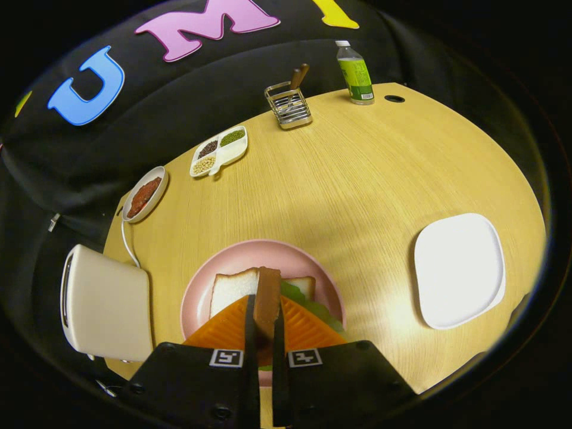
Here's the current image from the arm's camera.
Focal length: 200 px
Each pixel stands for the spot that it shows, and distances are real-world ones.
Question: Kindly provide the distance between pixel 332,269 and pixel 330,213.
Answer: 84 mm

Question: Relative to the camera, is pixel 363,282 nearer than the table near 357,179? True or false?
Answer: true

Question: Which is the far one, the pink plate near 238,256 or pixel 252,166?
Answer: pixel 252,166

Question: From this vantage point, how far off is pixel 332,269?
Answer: 212 mm

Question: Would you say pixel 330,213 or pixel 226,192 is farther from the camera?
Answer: pixel 226,192

